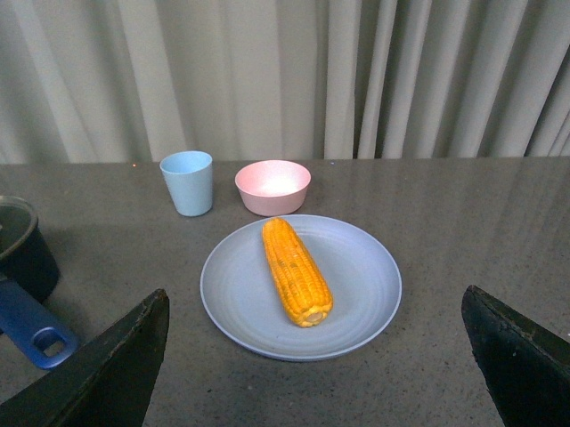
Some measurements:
Input: Determine the physical width of the corn at (295, 272).
(a) 1.3 centimetres (b) 3.2 centimetres (c) 2.1 centimetres (d) 4.9 centimetres
Output: (d) 4.9 centimetres
Input: what is distance of the corn at (295, 272) to the camera
(a) 297.2 centimetres (b) 74.6 centimetres (c) 37.4 centimetres (d) 148.9 centimetres
Output: (c) 37.4 centimetres
